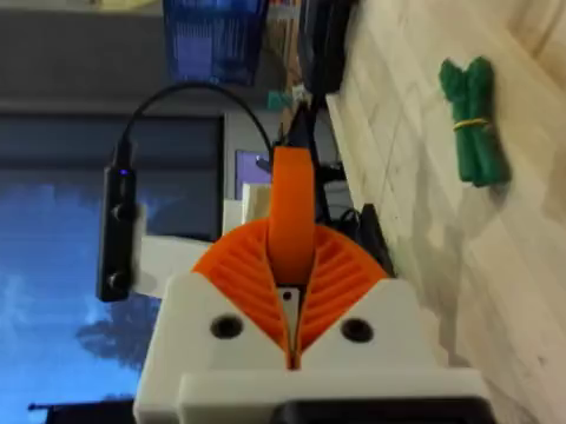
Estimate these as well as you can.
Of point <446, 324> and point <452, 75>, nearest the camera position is point <452, 75>.
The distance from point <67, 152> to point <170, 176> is 0.647 m.
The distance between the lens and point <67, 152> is 2.553 m.
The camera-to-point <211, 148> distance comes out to 2.647 m.
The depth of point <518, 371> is 0.297 m.
